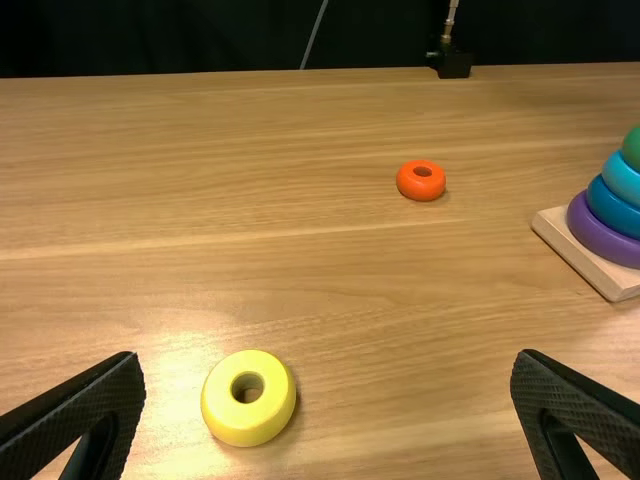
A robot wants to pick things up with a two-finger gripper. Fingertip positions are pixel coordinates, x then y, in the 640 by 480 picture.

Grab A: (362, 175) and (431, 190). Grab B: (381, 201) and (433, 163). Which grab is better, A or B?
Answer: B

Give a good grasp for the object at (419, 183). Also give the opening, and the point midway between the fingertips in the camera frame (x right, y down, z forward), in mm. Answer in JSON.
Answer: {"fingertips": [[384, 179], [455, 193]], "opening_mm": 64, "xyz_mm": [87, -47, 354]}

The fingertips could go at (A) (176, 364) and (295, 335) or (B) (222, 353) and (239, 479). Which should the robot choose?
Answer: B

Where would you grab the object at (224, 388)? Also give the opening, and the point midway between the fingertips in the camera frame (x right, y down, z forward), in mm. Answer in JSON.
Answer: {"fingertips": [[183, 426], [313, 383]], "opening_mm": 69, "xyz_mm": [-38, 88, 205]}

